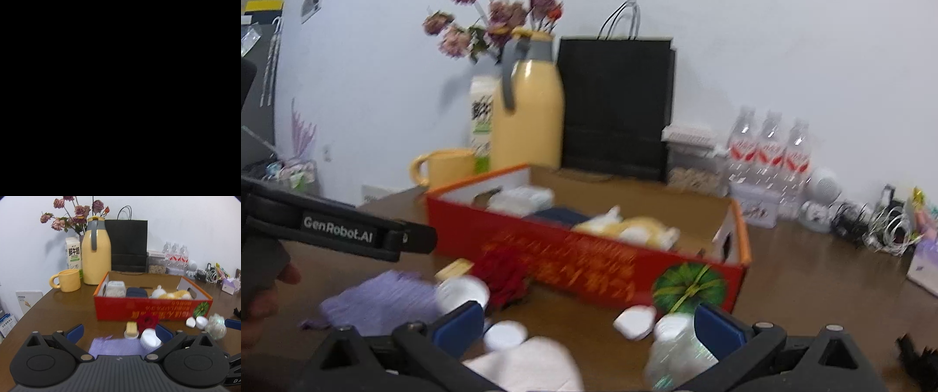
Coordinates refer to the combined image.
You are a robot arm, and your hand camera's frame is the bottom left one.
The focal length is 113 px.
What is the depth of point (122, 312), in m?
0.260
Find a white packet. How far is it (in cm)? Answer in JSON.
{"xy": [116, 289], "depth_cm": 36.2}
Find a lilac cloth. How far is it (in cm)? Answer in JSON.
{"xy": [114, 347], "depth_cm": 19.3}
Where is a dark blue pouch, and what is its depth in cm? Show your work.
Pixel: (136, 292)
Endpoints: (126, 292), (147, 292)
Span in pixels = 147 - 126 = 21 px
True span ≈ 7.1 cm
Distance = focal length · true span / span in pixels = 113 · 7.1 / 21 = 38.2 cm
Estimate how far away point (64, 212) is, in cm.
53.6
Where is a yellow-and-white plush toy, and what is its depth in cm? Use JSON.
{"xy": [170, 294], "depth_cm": 27.7}
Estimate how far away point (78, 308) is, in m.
0.329
